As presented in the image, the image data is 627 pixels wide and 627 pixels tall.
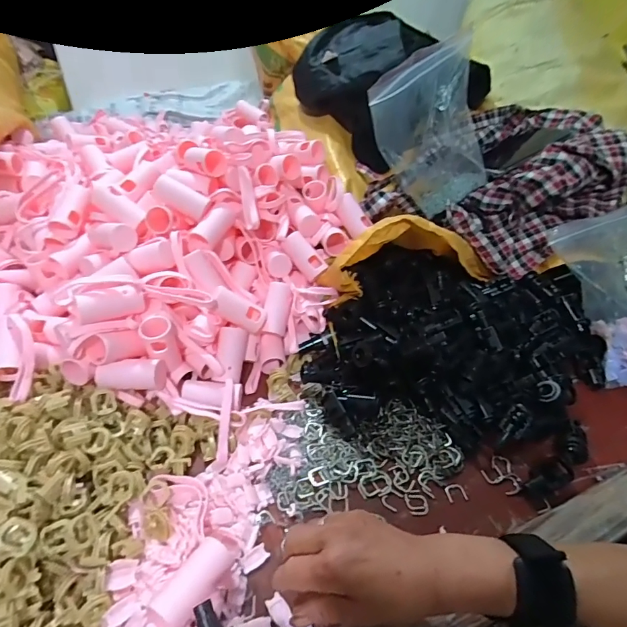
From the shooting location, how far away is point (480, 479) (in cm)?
42.7

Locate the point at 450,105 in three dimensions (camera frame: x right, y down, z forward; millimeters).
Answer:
(189, -287, 572)

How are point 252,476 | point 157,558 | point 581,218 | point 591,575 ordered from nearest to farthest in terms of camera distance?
point 591,575, point 157,558, point 252,476, point 581,218

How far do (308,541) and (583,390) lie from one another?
395 mm

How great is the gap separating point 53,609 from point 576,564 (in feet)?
1.232

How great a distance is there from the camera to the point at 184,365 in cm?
47.8

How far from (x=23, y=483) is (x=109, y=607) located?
0.379ft

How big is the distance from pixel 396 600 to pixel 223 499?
17.7 centimetres

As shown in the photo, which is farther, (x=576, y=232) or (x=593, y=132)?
(x=593, y=132)

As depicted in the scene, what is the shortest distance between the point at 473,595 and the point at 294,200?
467 mm

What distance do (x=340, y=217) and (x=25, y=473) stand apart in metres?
0.424

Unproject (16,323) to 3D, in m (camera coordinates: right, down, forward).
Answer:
(-0.296, 0.010, 0.414)

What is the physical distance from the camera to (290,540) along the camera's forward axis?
1.028ft

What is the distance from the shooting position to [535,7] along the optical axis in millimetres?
786

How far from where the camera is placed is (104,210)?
0.477 meters

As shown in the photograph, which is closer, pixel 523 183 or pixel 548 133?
pixel 523 183

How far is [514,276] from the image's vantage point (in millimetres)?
606

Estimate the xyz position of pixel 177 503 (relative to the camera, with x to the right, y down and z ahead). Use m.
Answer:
(-0.124, 0.173, 0.378)

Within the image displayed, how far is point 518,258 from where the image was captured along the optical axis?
0.620 m

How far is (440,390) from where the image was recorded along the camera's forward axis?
0.481 meters

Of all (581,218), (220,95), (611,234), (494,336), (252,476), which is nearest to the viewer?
(252,476)

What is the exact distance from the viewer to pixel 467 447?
0.440 m

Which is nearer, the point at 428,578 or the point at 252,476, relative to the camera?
the point at 428,578
